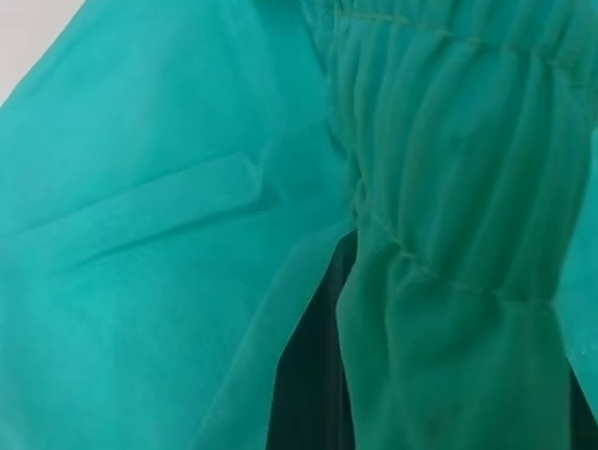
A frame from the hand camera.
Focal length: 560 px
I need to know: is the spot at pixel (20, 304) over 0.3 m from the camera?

No.

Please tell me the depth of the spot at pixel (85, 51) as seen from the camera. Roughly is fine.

It's about 0.17 m away.

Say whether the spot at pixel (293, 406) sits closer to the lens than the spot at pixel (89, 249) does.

Yes.

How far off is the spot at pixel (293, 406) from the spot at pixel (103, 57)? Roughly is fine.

Estimated: 0.14 m.

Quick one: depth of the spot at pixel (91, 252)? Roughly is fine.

Maybe 0.16 m.

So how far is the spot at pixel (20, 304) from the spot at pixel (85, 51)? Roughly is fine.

Roughly 0.08 m.

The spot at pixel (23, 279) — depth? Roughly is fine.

The depth is 0.16 m.

